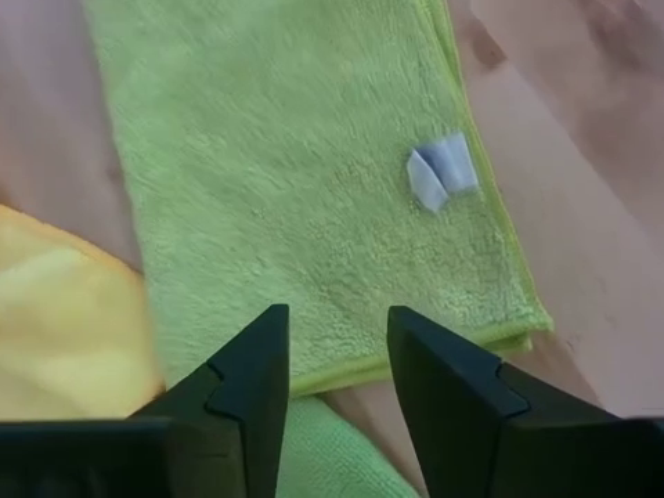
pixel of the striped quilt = No striped quilt in this image
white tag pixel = <441, 169>
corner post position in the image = No corner post in this image
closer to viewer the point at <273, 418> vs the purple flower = Not in this picture
